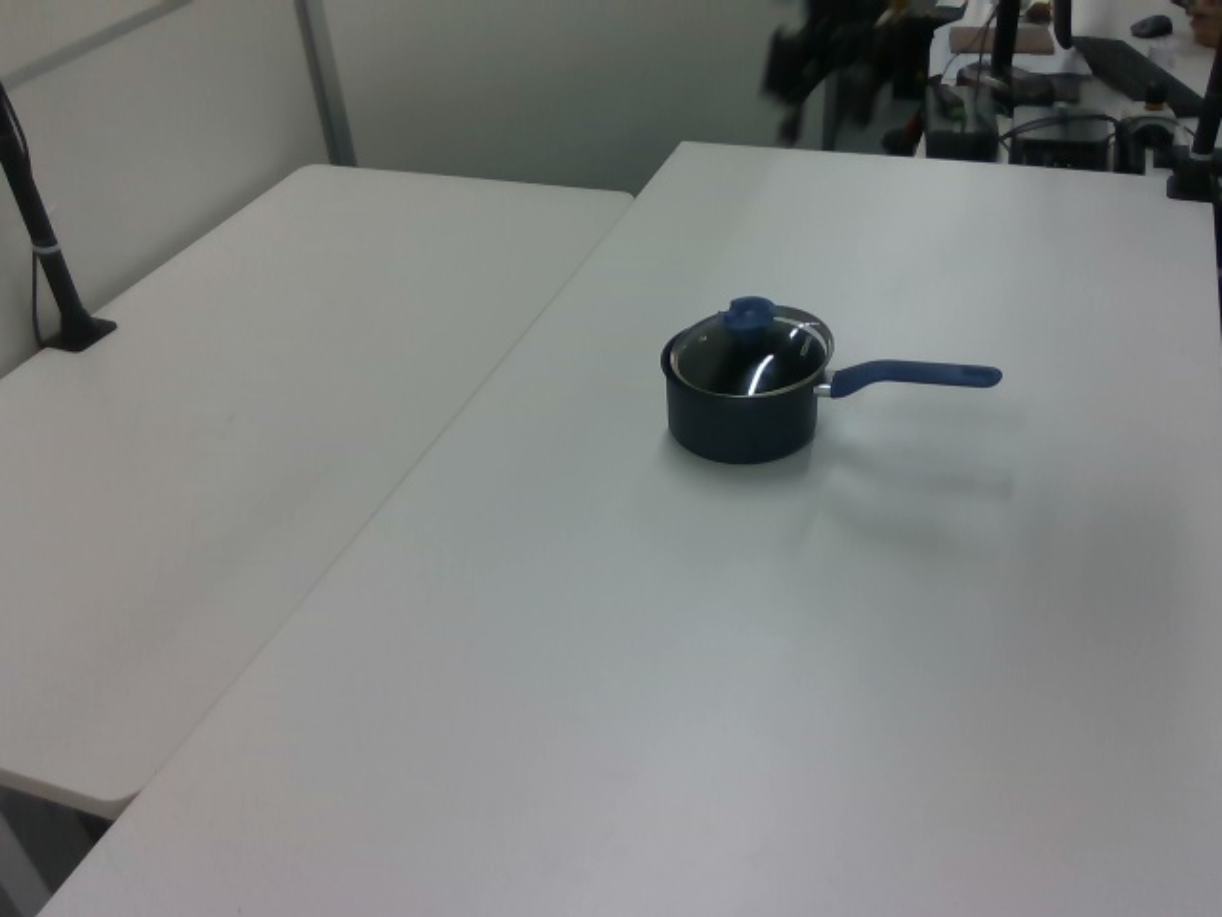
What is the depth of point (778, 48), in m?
1.036
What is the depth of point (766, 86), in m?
1.059
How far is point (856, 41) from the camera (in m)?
1.058
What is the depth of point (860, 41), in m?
1.055
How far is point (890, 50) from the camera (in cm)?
109.4
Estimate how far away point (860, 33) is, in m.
1.061
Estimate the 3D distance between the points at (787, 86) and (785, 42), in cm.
3.8
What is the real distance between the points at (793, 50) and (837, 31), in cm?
5.2
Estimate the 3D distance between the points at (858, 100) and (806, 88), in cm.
9.2
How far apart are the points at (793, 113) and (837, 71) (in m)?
0.055
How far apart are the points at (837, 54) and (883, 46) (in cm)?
8.0
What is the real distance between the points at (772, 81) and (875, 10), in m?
0.105
